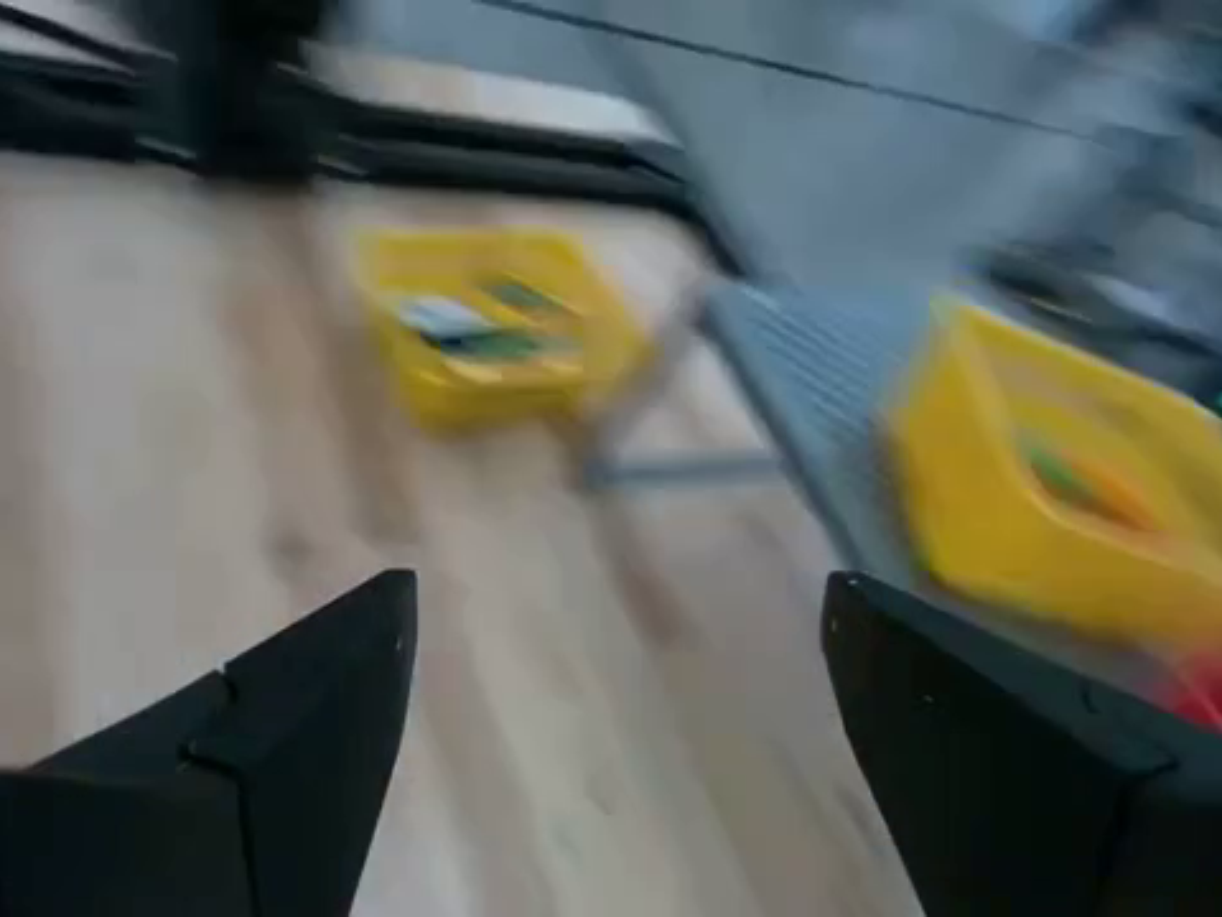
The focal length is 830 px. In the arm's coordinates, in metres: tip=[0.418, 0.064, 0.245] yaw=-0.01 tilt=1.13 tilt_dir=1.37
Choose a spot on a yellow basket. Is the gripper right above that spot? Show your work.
Yellow basket: at (459, 396)
Where the gripper would land: below the picture
Error right in the picture ≈ 0.027 m
Error up in the picture ≈ 0.274 m
Picture right, in the arm's axes = (cos(yaw), sin(yaw)) = (cos(-0.01), sin(-0.01)) = (1.000, -0.010)
Picture up, in the arm's axes = (-sin(yaw), cos(yaw)) = (0.010, 1.000)
Move = error right × picture right + error up × picture up = 0.027 × (1.000, -0.010) + 0.274 × (0.010, 1.000) = (0.030, 0.274) m
New position = tip + move = (0.418, 0.064) + (0.030, 0.274) = (0.448, 0.338) m
Distance to move = √(0.030² + 0.274²) = 0.276 m
Lined up (within 0.02 m)? 0.276 ≥ 0.02, so no
